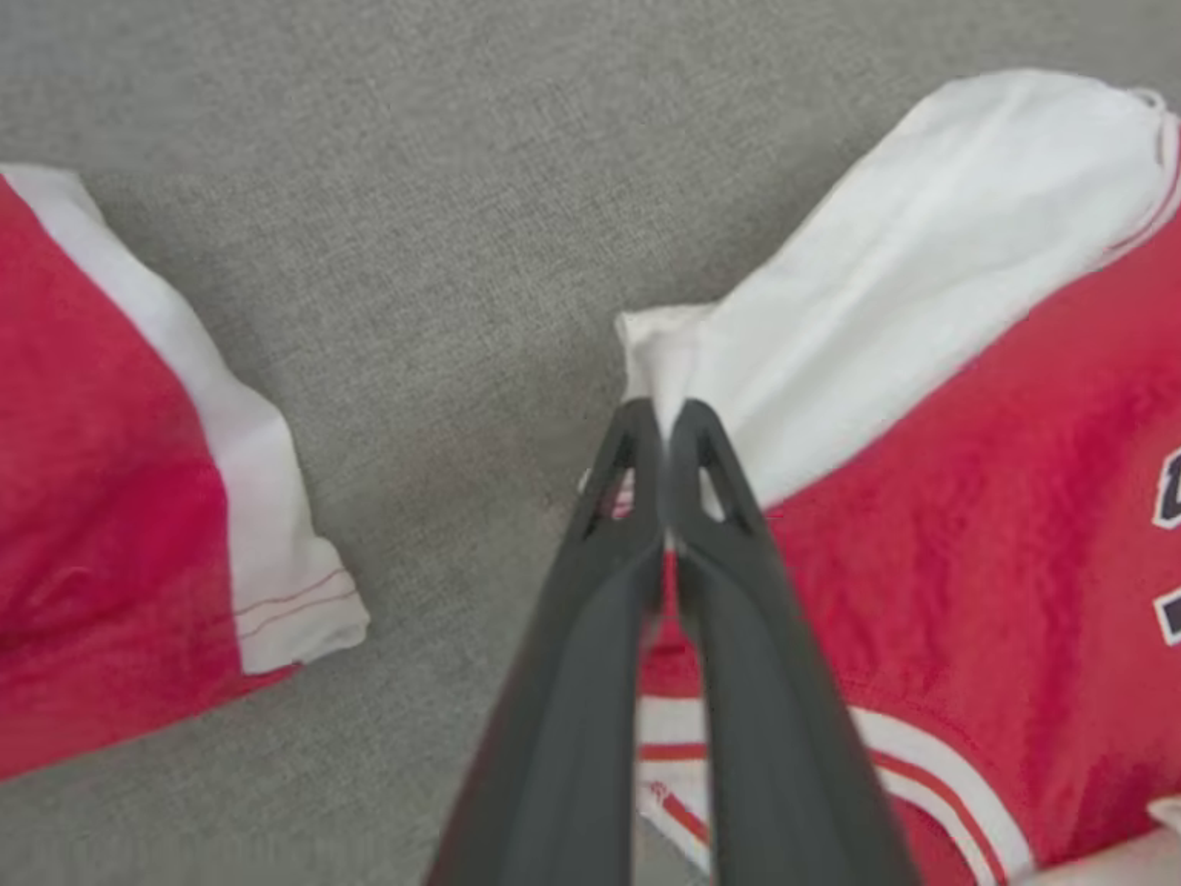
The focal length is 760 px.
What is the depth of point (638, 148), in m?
0.19
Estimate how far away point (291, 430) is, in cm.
17.5
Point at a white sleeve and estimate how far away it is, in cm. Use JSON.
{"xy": [931, 241], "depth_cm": 14.4}
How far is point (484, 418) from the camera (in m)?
0.18
